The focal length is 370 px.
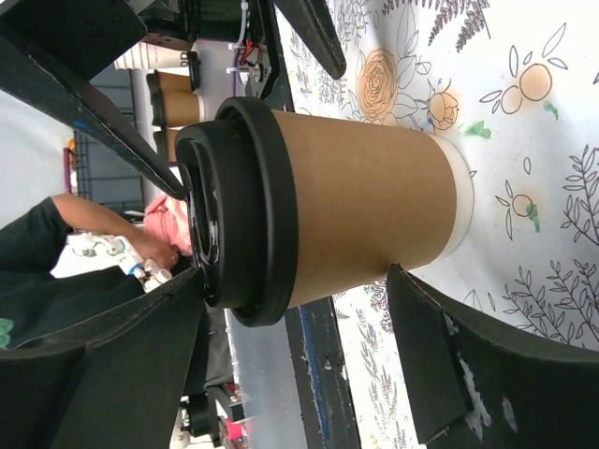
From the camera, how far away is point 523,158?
0.437ft

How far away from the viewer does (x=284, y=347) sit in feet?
1.393

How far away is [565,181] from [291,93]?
0.842 ft

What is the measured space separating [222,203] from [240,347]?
638 mm

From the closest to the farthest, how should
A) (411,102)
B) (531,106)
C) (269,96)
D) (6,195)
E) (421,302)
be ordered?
(421,302)
(531,106)
(411,102)
(269,96)
(6,195)

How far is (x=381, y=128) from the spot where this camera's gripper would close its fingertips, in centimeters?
7.0

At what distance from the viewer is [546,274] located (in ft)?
0.426

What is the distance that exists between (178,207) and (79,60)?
2.940 ft

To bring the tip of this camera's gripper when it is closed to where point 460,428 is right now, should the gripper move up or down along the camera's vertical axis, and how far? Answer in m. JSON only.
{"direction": "down", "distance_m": 0.026}

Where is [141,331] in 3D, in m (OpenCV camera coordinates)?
(-0.039, 0.025, 0.090)

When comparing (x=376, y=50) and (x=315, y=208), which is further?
(x=376, y=50)

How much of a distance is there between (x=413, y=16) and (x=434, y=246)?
11.4 cm

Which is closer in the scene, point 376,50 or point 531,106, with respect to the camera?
point 531,106

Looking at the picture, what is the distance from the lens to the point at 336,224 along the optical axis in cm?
12.1

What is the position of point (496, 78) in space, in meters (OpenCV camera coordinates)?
(0.076, -0.058, 0.140)

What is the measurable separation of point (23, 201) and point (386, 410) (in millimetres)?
2623

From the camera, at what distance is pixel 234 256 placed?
0.111 meters

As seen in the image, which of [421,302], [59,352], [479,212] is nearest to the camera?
[59,352]

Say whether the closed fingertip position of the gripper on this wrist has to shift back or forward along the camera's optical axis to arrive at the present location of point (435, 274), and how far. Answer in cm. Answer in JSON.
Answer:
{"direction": "forward", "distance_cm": 3.3}

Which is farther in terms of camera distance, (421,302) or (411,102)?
(411,102)

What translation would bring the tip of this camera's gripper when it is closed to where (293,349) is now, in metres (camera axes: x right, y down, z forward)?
(-0.006, 0.110, 0.244)

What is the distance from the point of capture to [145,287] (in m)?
1.015

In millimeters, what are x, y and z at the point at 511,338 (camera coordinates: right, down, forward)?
(45, 23, 78)

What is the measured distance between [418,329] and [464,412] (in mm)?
32

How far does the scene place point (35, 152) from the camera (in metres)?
2.253

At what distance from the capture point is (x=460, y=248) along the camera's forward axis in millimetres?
165

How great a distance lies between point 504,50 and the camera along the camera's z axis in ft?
0.446
